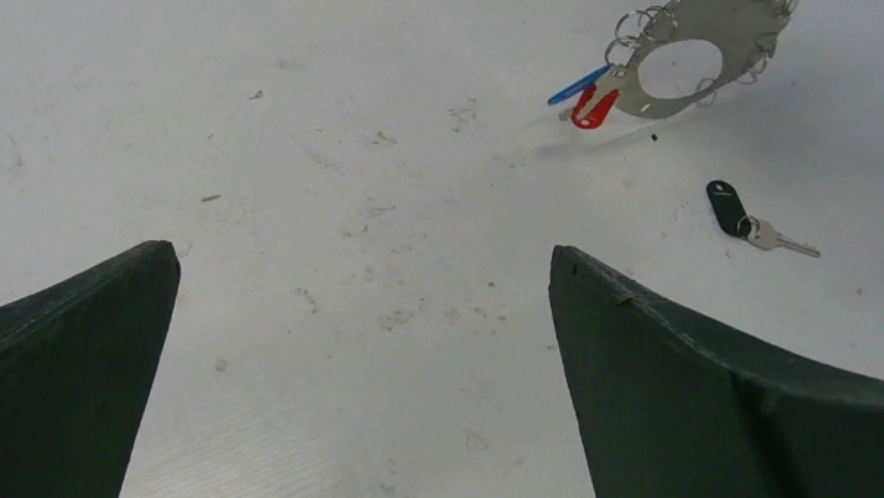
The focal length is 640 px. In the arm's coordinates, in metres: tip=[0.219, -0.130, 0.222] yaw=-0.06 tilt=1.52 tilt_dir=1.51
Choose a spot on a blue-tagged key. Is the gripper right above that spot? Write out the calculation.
Blue-tagged key: at (586, 81)
Where the gripper would land: (317, 463)
Offset right in the picture ≈ 0.173 m
Offset up in the picture ≈ 0.256 m
Picture right, in the arm's axes = (cos(yaw), sin(yaw)) = (cos(-0.06), sin(-0.06)) = (0.998, -0.060)
Picture up, in the arm's axes = (-sin(yaw), cos(yaw)) = (0.060, 0.998)
Move = offset right · picture right + offset up · picture up = 0.173 · (0.998, -0.060) + 0.256 · (0.060, 0.998) = (0.188, 0.245) m
Target = tip + move = (0.219, -0.130) + (0.188, 0.245) = (0.407, 0.115) m
Length of the move = √(0.188² + 0.245²) = 0.309 m
Lined up (within 0.02 m)? 0.309 ≥ 0.02, so no
